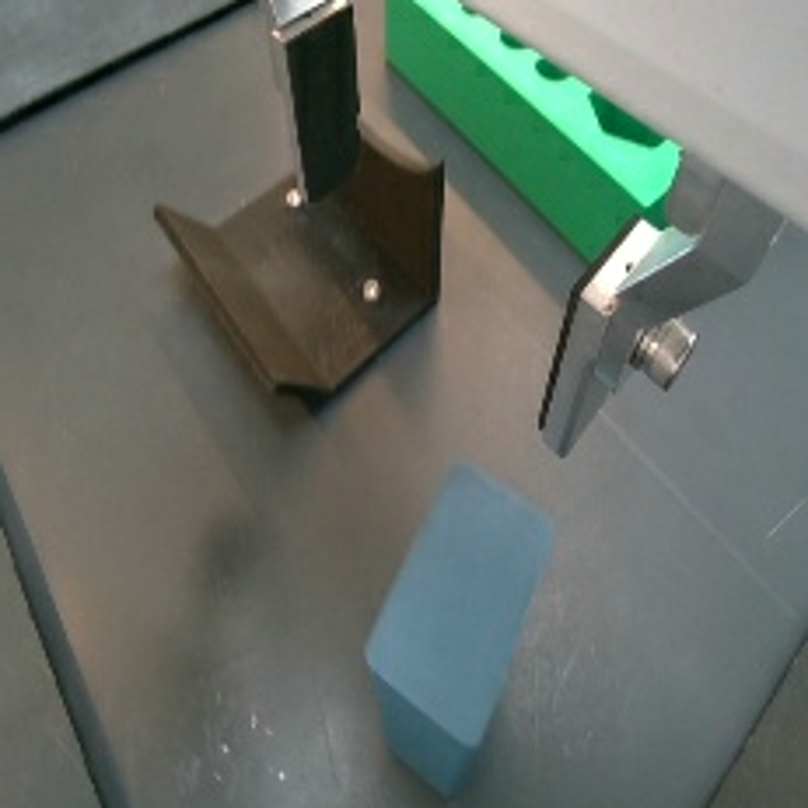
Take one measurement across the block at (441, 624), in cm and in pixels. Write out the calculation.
Real span: about 3.2 cm
Opposite edges: (386, 605), (511, 650)
Apparent span = sqrt((511 - 386)^2 + (650 - 605)^2) = 133 px
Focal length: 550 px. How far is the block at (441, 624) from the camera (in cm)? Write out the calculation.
Distance = focal length * real span / apparent span = 550 * 3.2 / 133 = 13.2 cm
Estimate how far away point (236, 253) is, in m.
0.32
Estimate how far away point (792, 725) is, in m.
0.20
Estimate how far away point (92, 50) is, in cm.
40.0
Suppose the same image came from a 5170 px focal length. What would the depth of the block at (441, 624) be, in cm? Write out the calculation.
Distance = focal length * real span / apparent span = 5170 * 3.2 / 133 = 124.4 cm
